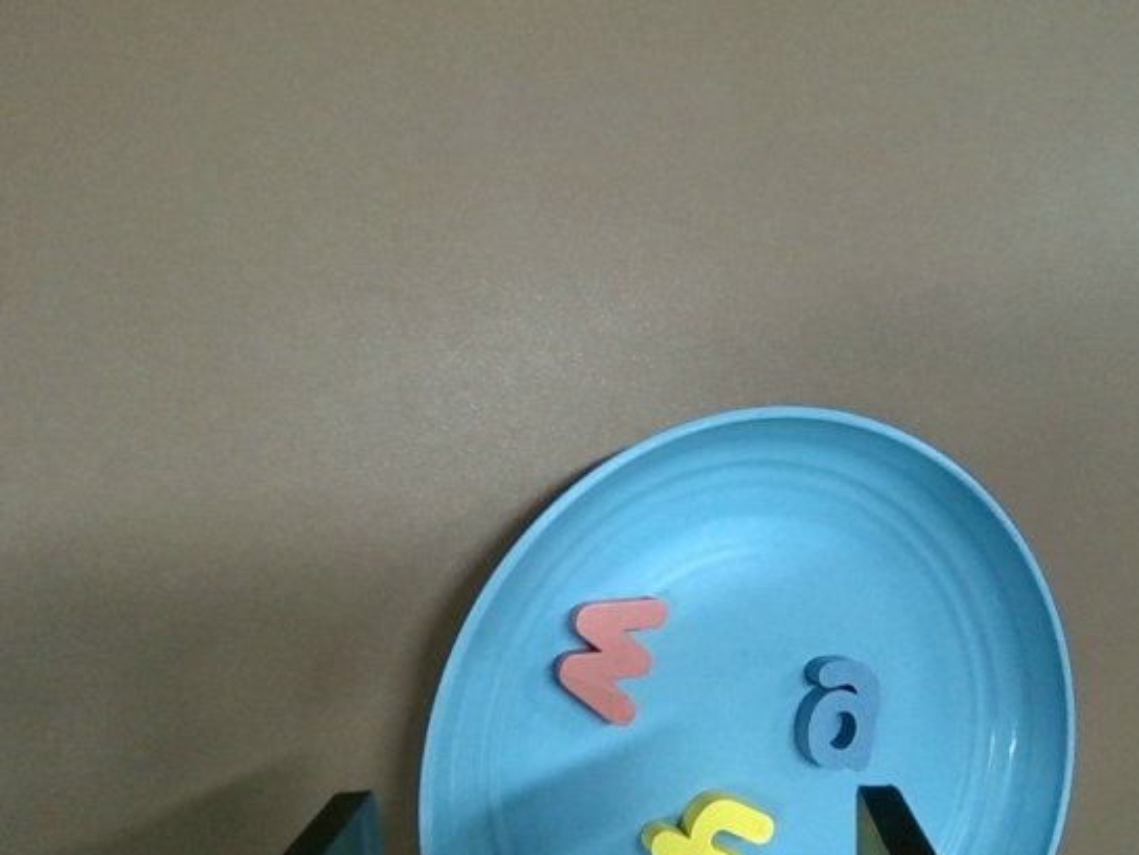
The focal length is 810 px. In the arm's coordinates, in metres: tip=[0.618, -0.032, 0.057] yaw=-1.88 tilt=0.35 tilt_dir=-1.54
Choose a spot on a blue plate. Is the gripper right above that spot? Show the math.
Blue plate: at (801, 534)
Where the gripper would land: (562, 728)
Gap right in the image ≈ 0.072 m
Gap up in the image ≈ 0.050 m
Image right, in the arm's axes = (cos(yaw), sin(yaw)) = (cos(-1.88), sin(-1.88)) = (-0.304, -0.953)
Image up, in the arm's axes = (-sin(yaw), cos(yaw)) = (0.953, -0.304)
Move = gap right * image right + gap up * image up = 0.072 * (-0.304, -0.953) + 0.050 * (0.953, -0.304) = (0.026, -0.084) m
Target = tip + move = (0.618, -0.032) + (0.026, -0.084) = (0.644, -0.116) m
Length of the move = sqrt(0.026^2 + (-0.084)^2) = 0.088 m
Lined up (within 0.02 m)? 0.088 >= 0.02, so no
